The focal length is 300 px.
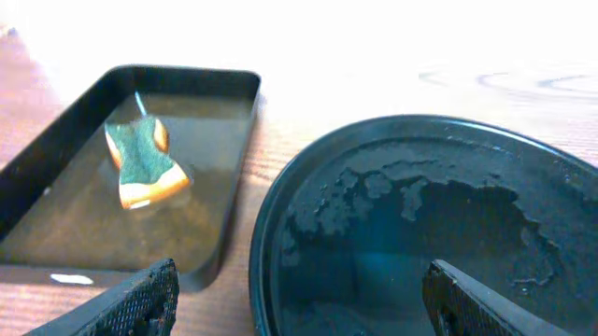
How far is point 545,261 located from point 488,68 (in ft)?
1.244

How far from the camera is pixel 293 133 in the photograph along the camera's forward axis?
1.174ft

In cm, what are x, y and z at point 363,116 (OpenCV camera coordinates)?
(7.9, -6.7, 39.0)

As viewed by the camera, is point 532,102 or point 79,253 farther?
point 532,102

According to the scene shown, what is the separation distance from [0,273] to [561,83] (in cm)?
70.2

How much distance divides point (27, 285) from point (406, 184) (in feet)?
1.044

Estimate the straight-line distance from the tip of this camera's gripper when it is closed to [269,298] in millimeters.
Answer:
130

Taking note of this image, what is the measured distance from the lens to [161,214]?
264 millimetres

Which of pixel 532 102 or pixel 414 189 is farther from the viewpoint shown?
pixel 532 102

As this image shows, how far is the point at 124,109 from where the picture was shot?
1.212 ft

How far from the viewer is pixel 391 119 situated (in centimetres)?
35.0

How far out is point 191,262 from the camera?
0.764 ft

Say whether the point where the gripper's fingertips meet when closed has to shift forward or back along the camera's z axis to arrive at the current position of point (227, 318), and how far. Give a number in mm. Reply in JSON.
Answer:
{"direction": "forward", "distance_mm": 111}

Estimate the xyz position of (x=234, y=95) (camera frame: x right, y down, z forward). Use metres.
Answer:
(-0.086, -0.095, 0.394)

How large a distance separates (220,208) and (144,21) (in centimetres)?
51.9

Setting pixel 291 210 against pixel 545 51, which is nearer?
pixel 291 210

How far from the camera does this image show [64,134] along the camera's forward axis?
0.296 meters

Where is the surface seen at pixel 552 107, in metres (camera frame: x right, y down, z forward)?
(0.356, -0.086, 0.425)

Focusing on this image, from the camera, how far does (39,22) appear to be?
1.860ft

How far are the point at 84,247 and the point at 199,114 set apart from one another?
19.2cm

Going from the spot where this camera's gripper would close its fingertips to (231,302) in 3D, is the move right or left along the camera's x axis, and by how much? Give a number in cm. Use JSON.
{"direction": "left", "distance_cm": 4.9}

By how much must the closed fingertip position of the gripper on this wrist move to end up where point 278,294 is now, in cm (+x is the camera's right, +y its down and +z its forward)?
(-1.5, 5.7, 12.2)

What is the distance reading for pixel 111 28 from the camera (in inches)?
22.22

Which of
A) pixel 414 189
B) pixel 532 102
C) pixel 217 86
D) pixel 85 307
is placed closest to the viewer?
pixel 85 307

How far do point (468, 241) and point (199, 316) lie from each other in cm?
22.0

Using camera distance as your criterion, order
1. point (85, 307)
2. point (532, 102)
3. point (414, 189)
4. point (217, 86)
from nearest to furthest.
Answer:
point (85, 307) < point (414, 189) < point (217, 86) < point (532, 102)

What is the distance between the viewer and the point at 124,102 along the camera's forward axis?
0.380 meters
